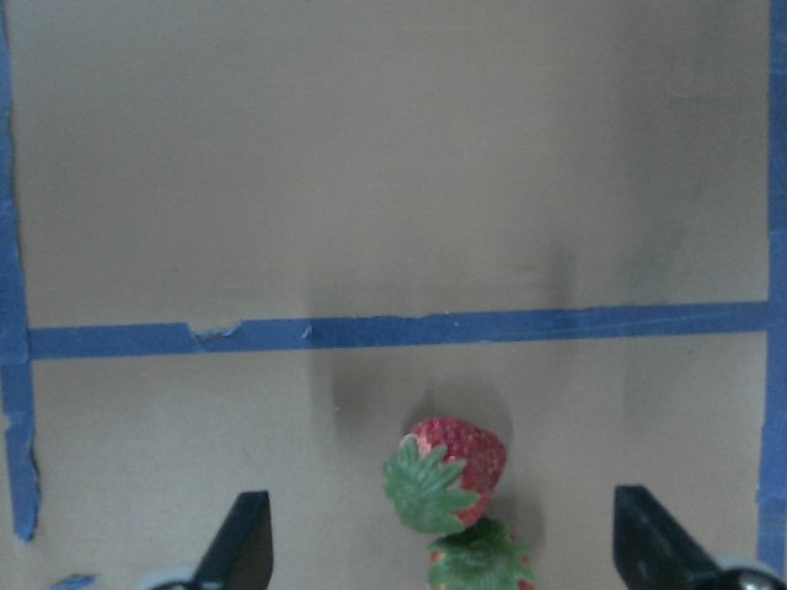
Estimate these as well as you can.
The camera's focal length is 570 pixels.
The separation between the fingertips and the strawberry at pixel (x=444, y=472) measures 1.1 centimetres.
